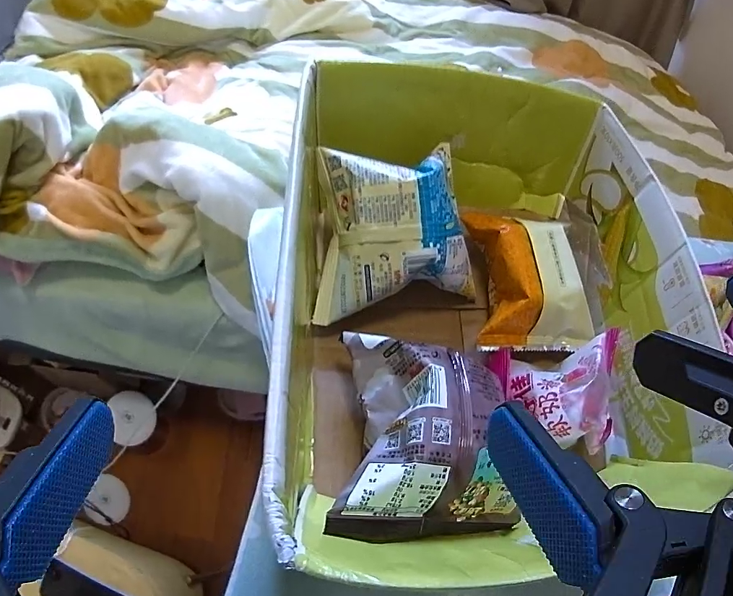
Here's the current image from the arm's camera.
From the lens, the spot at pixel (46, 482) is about 6.5 centimetres away.
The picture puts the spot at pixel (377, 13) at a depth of 89.3 centimetres.
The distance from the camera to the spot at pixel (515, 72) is 86.7 centimetres.
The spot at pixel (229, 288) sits 55.9 centimetres from the camera.
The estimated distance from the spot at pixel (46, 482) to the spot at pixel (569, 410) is 26.6 centimetres.
